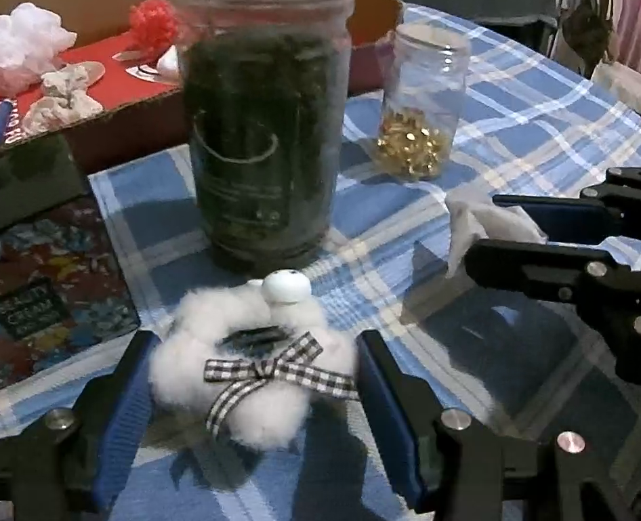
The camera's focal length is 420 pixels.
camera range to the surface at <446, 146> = 21.8 cm
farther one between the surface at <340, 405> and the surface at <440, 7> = the surface at <440, 7>
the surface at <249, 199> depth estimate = 13.8 cm
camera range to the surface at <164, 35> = 28.1 cm
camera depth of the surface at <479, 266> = 14.1 cm
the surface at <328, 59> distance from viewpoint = 11.2 cm
